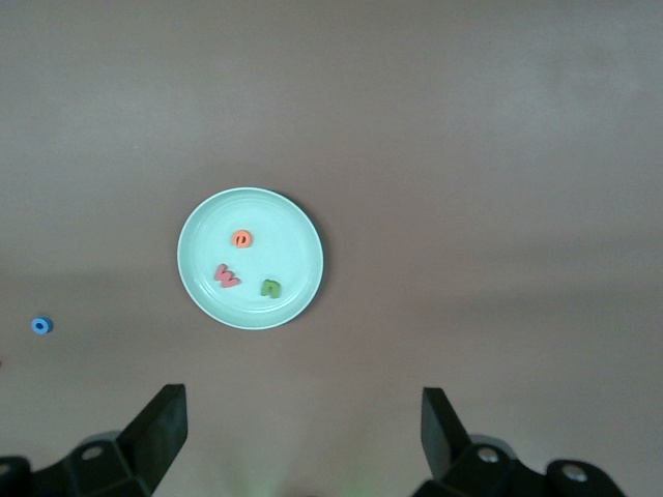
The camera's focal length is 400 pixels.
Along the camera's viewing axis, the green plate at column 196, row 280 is 56.2 cm out.
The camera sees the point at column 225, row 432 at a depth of 62.7 cm.
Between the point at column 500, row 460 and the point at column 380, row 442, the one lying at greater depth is the point at column 380, row 442.
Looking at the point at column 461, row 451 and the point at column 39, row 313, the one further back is the point at column 39, row 313.
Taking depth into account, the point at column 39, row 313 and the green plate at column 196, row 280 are 25.5 cm apart.
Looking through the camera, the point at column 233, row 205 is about 54.0 cm away.
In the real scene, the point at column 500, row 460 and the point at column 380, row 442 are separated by 57.5 cm, point to point.
